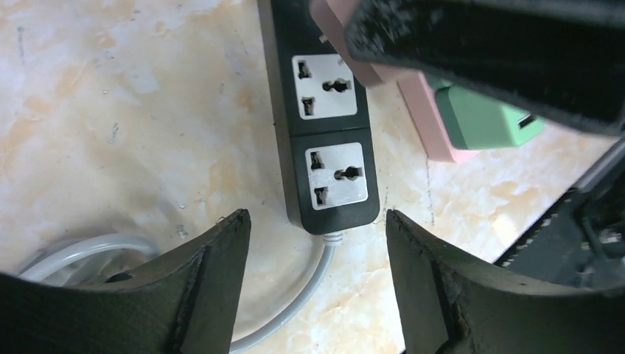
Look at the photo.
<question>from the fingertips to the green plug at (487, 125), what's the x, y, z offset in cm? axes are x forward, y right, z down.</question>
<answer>2.2, 9.2, -4.7</answer>
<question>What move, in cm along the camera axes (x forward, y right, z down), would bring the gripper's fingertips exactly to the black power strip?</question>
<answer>2.8, 0.8, -0.4</answer>
